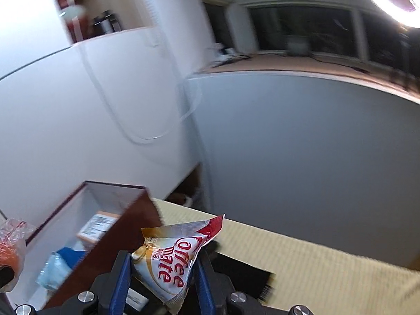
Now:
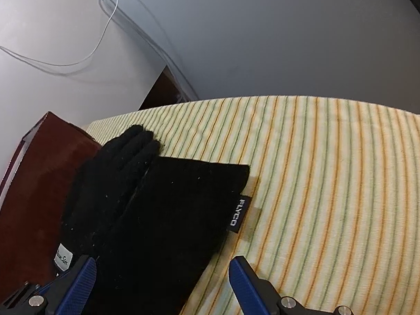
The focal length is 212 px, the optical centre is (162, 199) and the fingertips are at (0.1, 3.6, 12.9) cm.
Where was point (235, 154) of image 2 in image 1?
[262, 263]
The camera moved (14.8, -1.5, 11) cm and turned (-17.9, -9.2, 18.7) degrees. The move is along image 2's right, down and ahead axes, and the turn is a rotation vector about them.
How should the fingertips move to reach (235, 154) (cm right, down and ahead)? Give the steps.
Match in image 1: (262, 263)
Lens distortion: too large to triangulate
Depth ≈ 15.1 cm
Right of the camera ≈ 5.5 cm
Down from the camera ≈ -3.4 cm
Offset = (right, down, depth) - fingertips = (5.5, -3.4, 15.1) - (0.1, 3.6, 12.9) = (5.4, -7.0, 2.2) cm
Between the fingers? no
